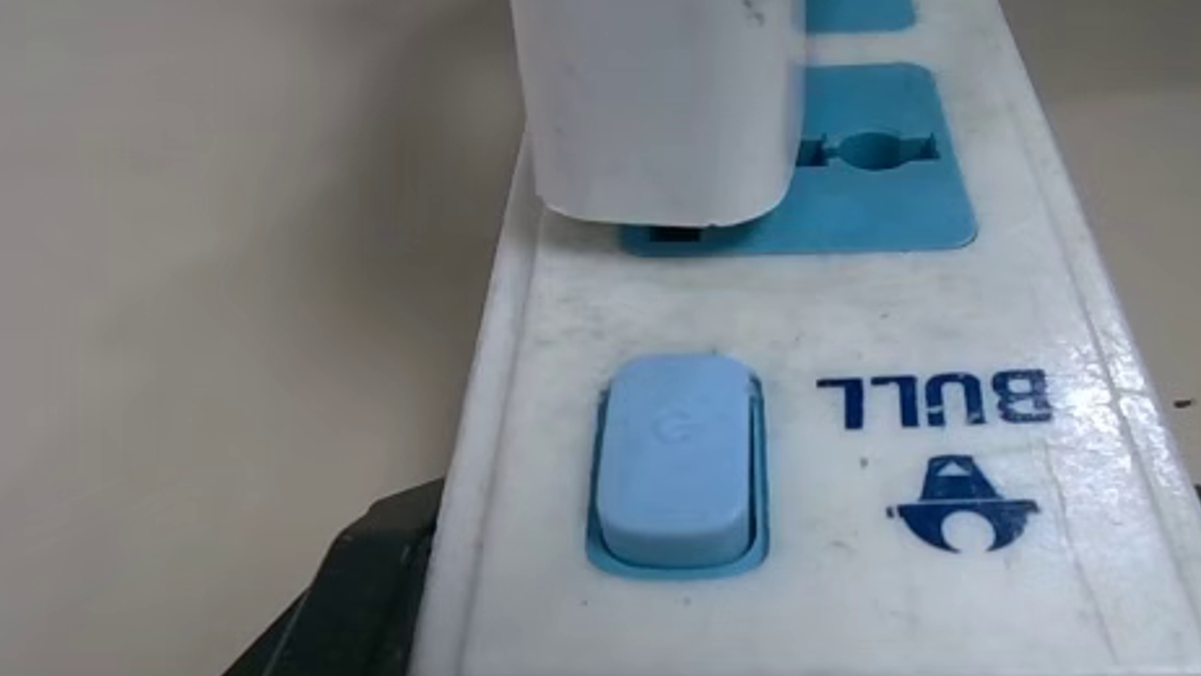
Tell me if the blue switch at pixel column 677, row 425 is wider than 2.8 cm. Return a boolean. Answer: False
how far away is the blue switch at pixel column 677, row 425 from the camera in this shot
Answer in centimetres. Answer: 7.6
